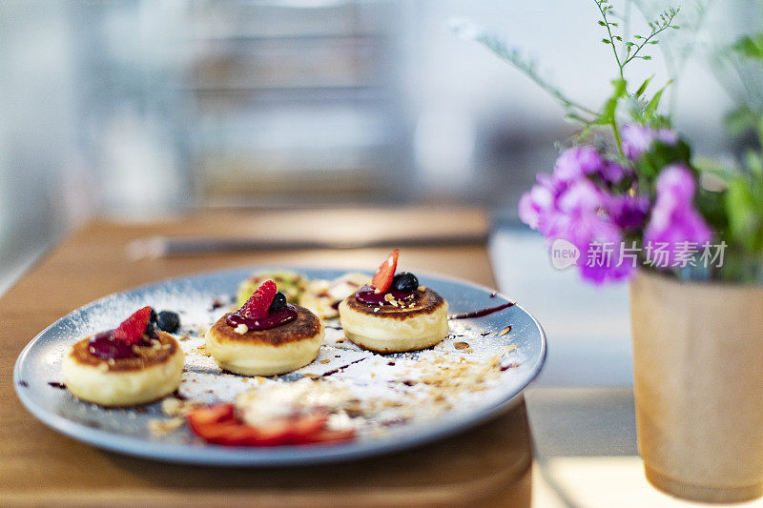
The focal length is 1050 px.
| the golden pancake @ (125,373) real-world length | 2.3 inches |
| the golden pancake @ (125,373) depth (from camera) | 20.5 inches |
